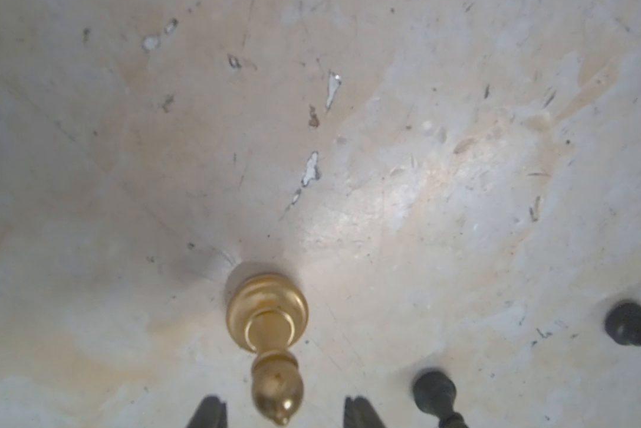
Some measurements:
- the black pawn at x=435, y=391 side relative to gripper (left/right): right
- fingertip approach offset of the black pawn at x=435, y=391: 30 mm
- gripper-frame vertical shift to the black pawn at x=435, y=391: down: 35 mm
